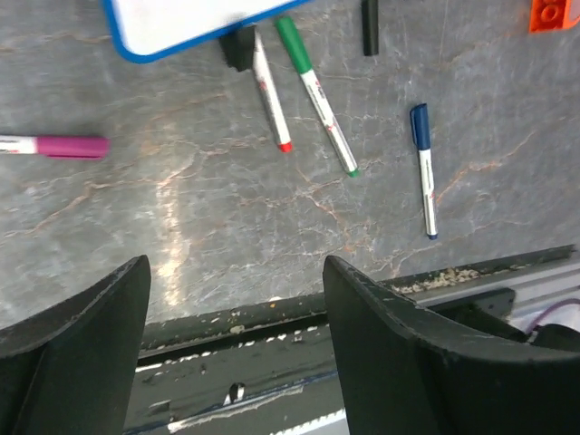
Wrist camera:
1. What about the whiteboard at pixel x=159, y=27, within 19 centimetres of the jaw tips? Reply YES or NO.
YES.
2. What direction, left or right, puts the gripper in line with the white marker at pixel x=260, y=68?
Right.
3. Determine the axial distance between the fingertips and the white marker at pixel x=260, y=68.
17.6 centimetres.
